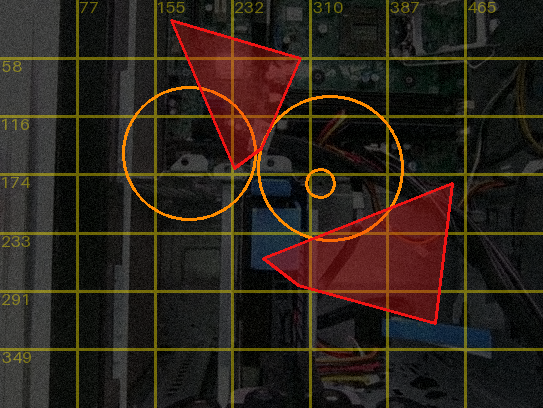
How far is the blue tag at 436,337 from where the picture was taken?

119 mm.

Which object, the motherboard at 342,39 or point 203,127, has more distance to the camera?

The motherboard at 342,39 is more distant.

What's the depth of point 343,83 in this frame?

Its depth is about 309 mm.

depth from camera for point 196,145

251 mm, roughly.

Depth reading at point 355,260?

It's about 320 mm away.

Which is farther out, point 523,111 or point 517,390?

Point 523,111 is farther.

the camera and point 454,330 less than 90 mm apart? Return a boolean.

False

